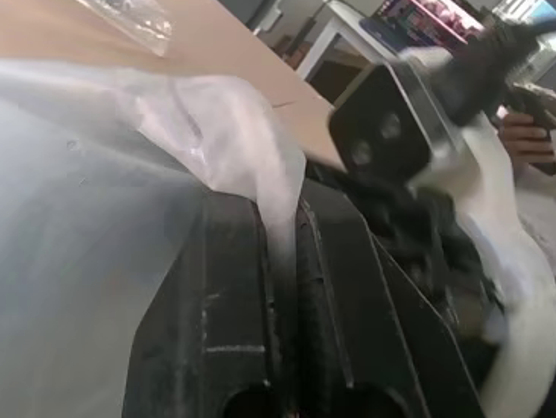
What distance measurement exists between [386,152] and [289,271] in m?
0.116

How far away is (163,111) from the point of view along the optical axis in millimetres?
101

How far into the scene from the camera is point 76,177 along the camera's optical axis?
0.315 ft

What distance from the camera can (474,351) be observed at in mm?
152

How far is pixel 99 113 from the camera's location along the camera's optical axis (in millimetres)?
100

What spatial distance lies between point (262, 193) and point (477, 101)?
0.364ft

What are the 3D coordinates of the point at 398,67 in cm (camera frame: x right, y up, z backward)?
(3.7, 4.4, -18.8)

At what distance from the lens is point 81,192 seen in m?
0.096

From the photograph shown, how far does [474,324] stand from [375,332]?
95 millimetres

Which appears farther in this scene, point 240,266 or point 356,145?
point 356,145

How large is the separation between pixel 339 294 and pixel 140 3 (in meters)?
0.478

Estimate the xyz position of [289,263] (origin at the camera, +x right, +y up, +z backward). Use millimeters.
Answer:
(1, -7, -79)

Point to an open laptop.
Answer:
(430, 8)

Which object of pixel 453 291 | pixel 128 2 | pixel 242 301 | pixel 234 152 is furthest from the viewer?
pixel 128 2

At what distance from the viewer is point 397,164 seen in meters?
0.185

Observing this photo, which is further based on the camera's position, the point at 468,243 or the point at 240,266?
the point at 468,243

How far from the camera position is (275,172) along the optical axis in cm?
8.7

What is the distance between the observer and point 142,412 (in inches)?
2.38
